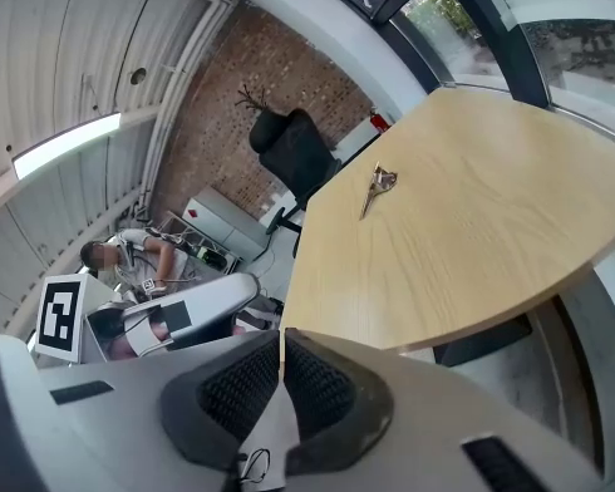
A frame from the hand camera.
Q1. Tell me the distance between the camera and the black office chair seen at <293, 156>. In centimeters, please.
A1. The black office chair seen at <293, 156> appears at a camera distance of 115.3cm.

Q2. distance the metal clip seen at <378, 187> and the black office chair seen at <293, 156>
In centimeters, please.
A2. The real-world distance between the metal clip seen at <378, 187> and the black office chair seen at <293, 156> is approximately 91.1cm.

Q3. So how far away from us is pixel <220, 177> in this picture (centimeters)?
A3. In this image, the depth of pixel <220, 177> is roughly 292.9cm.

